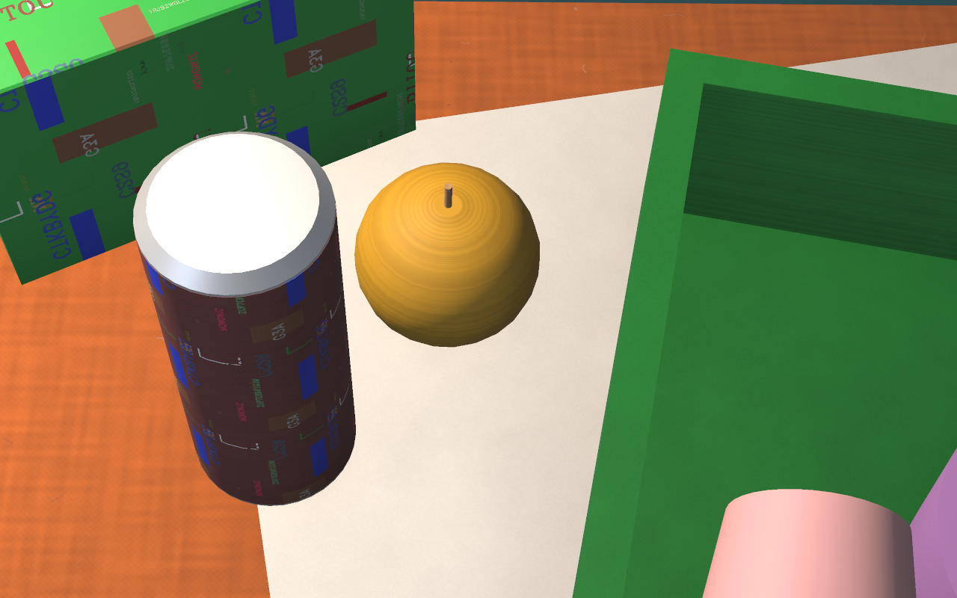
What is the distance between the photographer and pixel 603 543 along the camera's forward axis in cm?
42.4

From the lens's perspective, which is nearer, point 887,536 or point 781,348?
point 887,536

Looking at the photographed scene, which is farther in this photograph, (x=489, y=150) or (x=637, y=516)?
(x=489, y=150)

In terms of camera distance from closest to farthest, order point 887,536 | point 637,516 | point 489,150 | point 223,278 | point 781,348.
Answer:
point 223,278 → point 887,536 → point 637,516 → point 781,348 → point 489,150

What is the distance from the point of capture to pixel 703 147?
0.539 metres

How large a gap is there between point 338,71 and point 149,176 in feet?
0.461

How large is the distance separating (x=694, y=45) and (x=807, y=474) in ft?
0.630

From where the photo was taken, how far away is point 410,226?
19.77 inches

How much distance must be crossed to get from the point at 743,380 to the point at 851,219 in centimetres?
7.3

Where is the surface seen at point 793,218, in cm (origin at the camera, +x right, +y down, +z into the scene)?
(11.3, -2.9, 56.2)

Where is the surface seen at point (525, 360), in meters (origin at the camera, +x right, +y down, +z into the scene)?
(0.016, 0.021, 0.541)

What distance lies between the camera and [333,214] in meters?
0.412

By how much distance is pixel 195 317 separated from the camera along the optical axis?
16.16 inches

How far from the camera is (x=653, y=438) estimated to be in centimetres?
52.2

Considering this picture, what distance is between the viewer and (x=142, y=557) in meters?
0.501

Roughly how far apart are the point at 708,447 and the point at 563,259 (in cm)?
8.9

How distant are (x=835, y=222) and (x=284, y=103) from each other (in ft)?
0.654

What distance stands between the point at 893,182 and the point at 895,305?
0.046 metres

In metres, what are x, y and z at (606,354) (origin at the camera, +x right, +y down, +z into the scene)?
(0.044, 0.019, 0.543)

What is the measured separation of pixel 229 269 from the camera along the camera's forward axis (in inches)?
15.66

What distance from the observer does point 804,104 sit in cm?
51.1

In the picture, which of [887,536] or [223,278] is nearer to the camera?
[223,278]

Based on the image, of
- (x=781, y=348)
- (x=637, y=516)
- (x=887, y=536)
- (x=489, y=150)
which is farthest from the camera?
(x=489, y=150)
